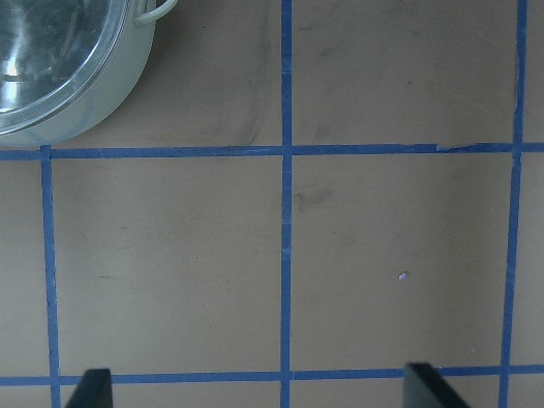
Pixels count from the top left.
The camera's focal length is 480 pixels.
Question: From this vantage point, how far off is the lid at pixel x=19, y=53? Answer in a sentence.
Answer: That's 40.2 centimeters.

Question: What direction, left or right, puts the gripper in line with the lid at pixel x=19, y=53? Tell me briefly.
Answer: left

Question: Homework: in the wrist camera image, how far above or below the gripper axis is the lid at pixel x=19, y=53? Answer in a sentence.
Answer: Shift 15.8 centimeters up to line up.

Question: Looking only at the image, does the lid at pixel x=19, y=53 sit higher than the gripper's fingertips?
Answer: Yes.

